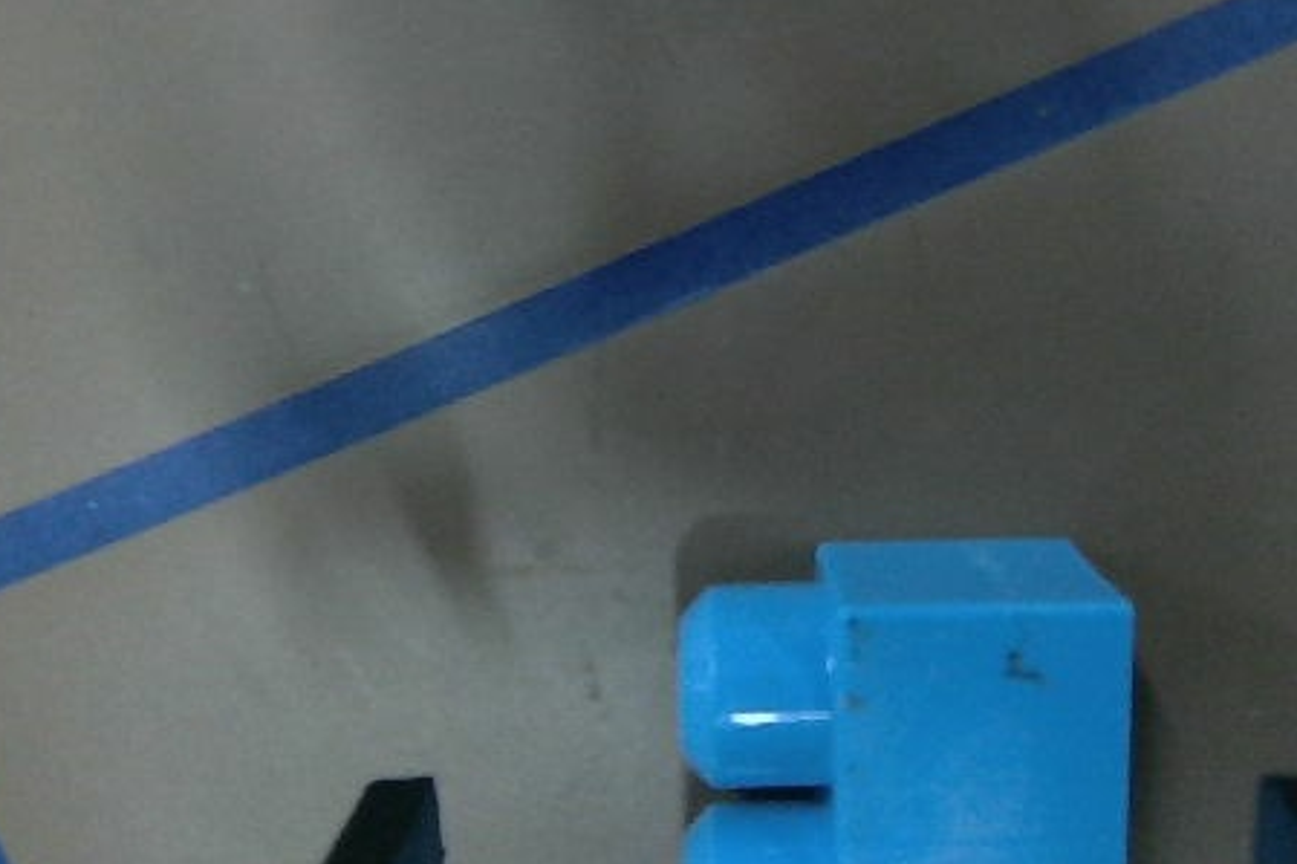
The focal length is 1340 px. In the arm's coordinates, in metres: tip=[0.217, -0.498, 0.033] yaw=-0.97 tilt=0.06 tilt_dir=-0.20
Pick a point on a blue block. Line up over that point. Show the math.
Blue block: pixel (940, 683)
Where the gripper would land: (848, 768)
Offset right in the image ~ 0.012 m
Offset up in the image ~ 0.010 m
Image right, in the arm's axes = (cos(yaw), sin(yaw)) = (cos(-0.97), sin(-0.97)) = (0.565, -0.825)
Image up, in the arm's axes = (-sin(yaw), cos(yaw)) = (0.825, 0.565)
Move = offset right * image right + offset up * image up = 0.012 * (0.565, -0.825) + 0.010 * (0.825, 0.565) = (0.015, -0.004) m
New position = tip + move = (0.217, -0.498) + (0.015, -0.004) = (0.232, -0.502) m
Length of the move = sqrt(0.015**2 + (-0.004)**2) = 0.016 m
Lined up to begin with (within 0.02 m)? 0.016 < 0.02, so yes
